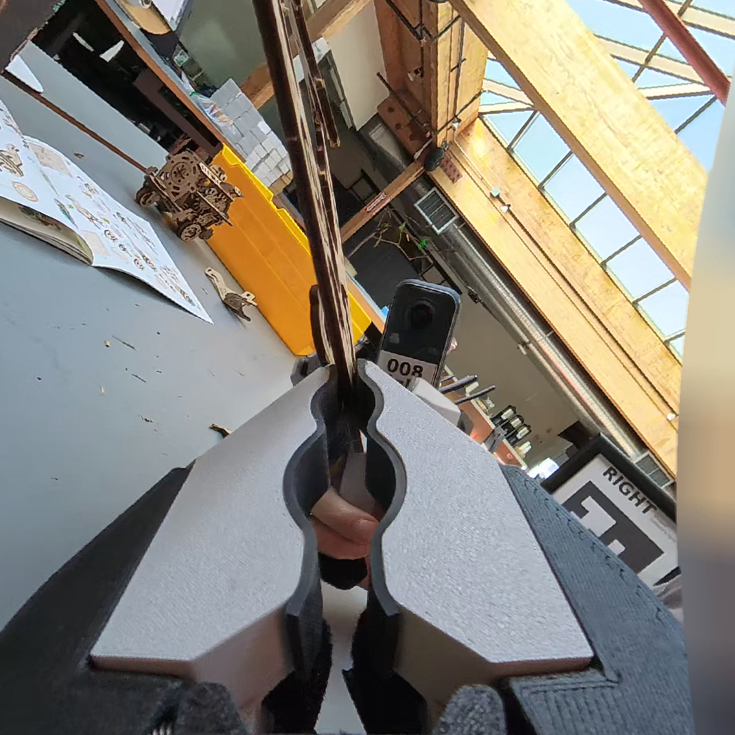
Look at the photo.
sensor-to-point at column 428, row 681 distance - 6.7 cm
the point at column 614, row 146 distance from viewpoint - 440.5 cm
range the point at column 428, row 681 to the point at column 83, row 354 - 27.0 cm
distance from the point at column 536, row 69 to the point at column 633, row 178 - 117.6 cm
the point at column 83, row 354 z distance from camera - 27.8 cm
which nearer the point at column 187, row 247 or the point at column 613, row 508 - the point at column 187, row 247
